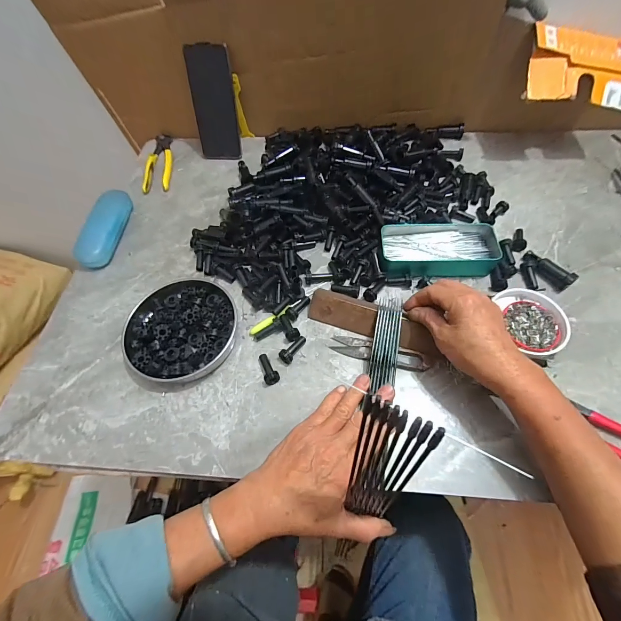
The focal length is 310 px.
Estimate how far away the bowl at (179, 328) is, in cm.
39.1
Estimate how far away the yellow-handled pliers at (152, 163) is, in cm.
58.2
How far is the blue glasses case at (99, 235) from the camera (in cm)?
48.5
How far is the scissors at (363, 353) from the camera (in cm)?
37.2
